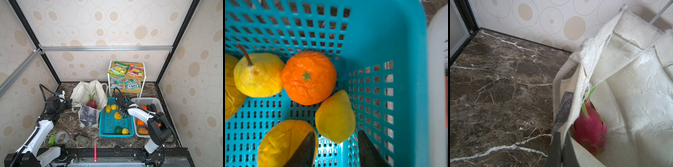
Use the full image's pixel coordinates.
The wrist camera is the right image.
nearer the camera, the spot at (463,138) or the spot at (466,100): the spot at (463,138)
Euclidean distance the pink dragon fruit at pixel (590,130) to the spot at (463,91): 35.2 cm
distance camera to the spot at (653,109): 21.0 cm
sensor-to-pink dragon fruit at pixel (590,130) distance: 22.8 cm
camera range to the spot at (652,79): 20.4 cm
